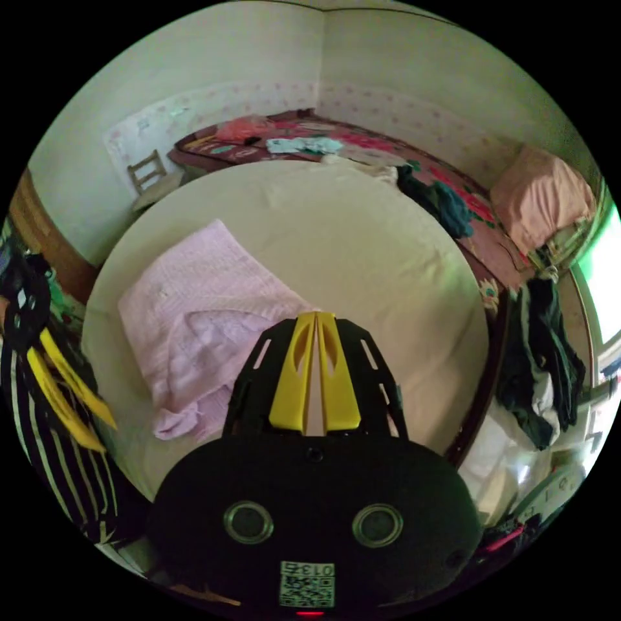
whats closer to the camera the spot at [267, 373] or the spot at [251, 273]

the spot at [267, 373]

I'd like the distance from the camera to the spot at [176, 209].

390mm

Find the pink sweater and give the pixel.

[194, 310]

